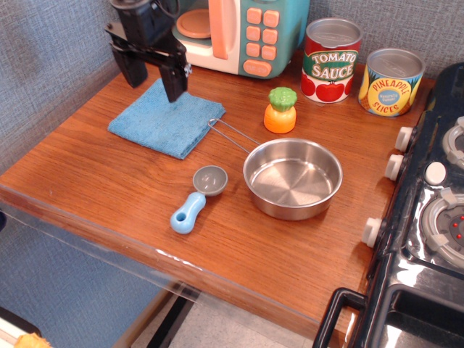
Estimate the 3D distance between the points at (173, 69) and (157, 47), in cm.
2.5
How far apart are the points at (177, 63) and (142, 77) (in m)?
0.081
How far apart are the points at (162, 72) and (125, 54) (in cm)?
5.4
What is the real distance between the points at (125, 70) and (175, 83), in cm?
6.9
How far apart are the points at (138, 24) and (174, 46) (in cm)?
3.8
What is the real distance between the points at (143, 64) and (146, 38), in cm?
7.3
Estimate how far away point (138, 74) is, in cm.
49.2
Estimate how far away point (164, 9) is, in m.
0.428
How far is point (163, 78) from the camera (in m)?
0.443
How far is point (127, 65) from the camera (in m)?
0.473
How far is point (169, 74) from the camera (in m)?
0.433
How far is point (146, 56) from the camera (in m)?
0.450
